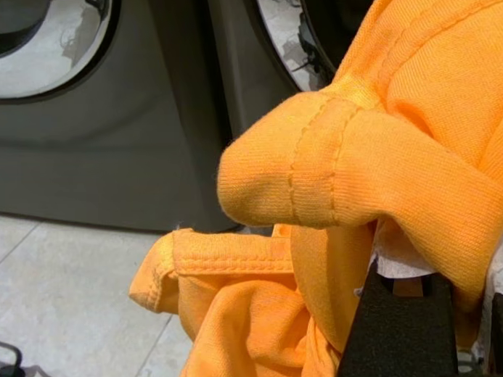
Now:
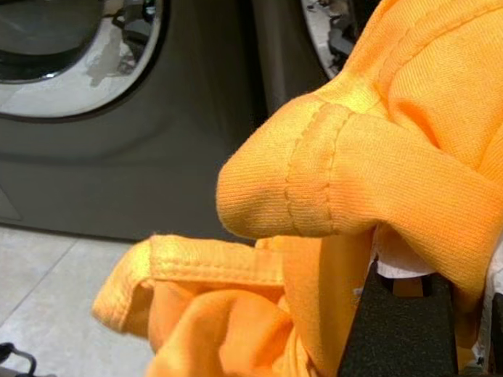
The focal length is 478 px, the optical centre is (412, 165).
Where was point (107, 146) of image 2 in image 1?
[65, 129]
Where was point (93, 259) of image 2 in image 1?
[53, 243]
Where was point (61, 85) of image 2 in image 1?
[20, 66]
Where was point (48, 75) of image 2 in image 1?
[0, 54]
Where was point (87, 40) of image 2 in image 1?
[40, 20]
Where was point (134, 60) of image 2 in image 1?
[89, 41]
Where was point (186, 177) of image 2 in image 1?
[146, 162]
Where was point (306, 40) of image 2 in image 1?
[259, 26]
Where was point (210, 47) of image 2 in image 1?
[165, 30]
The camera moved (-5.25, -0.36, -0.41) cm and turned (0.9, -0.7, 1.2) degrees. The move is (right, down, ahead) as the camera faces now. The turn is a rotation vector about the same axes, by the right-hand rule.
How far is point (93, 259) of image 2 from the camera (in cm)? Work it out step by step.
In image 1: (53, 243)
Lens distortion: small
Without the rotation = (53, 243) rotated by (-0.9, 0.7, -1.2) degrees = (63, 257)
Shift in x = 63 - 93 = -30 px
Pixels from centre = 63 - 412 = -349 px
Depth = (focal length × move right - pixels from centre × move ahead) / shift = (478 × (-5.25) - (-349) × (-0.41)) / (-30) = (-2509.5 - 143.09) / (-30) = -2652.59 / (-30) = 88.4 cm
